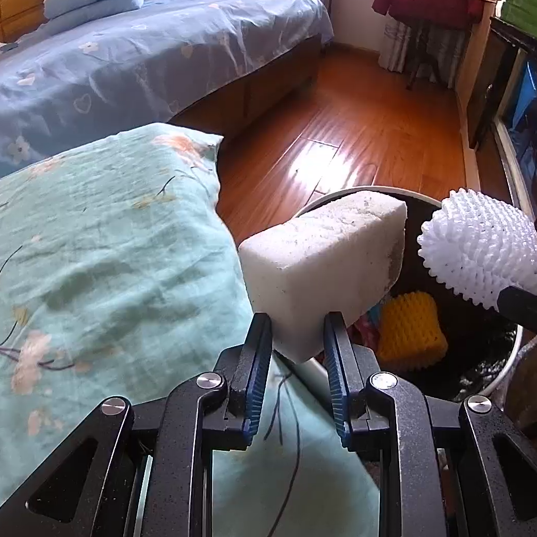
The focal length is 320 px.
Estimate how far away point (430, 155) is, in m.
1.23
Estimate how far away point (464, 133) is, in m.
1.28
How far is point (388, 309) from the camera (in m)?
0.31
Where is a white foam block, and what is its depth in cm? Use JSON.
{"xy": [325, 263], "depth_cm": 10.6}
